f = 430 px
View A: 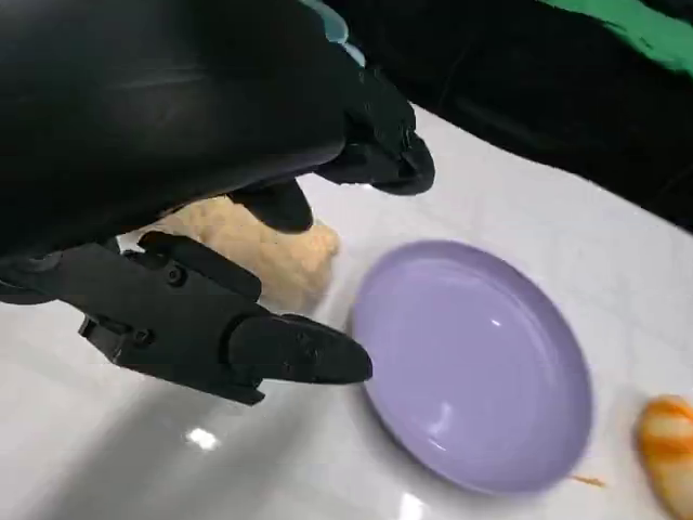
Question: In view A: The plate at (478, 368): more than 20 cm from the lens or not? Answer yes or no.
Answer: yes

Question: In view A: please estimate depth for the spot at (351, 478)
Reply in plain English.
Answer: 26.0 cm or so.

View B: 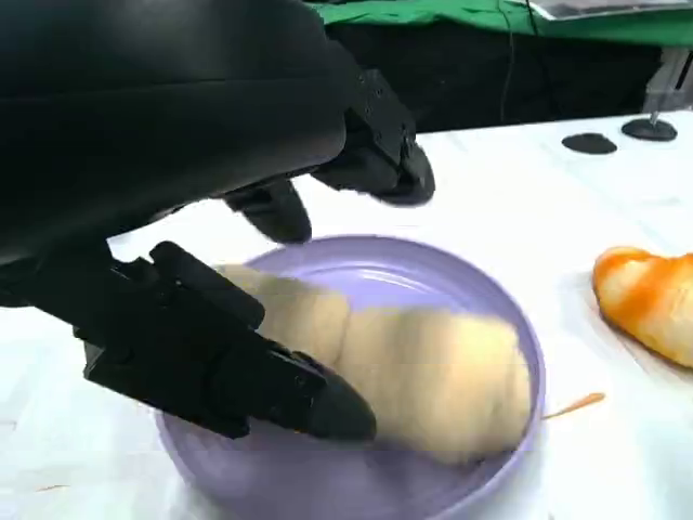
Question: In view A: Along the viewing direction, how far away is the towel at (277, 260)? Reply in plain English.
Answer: The depth is 29.8 cm.

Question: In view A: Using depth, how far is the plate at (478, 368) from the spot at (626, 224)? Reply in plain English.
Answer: Approximately 34.2 cm.

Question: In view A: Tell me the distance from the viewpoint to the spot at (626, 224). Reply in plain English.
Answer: About 53.1 cm.

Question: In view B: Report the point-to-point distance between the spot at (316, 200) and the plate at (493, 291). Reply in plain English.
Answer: ~21.1 cm

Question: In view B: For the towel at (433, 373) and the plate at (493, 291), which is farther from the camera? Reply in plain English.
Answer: I think the plate.

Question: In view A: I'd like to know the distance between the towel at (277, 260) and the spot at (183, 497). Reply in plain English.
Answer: 15.2 cm

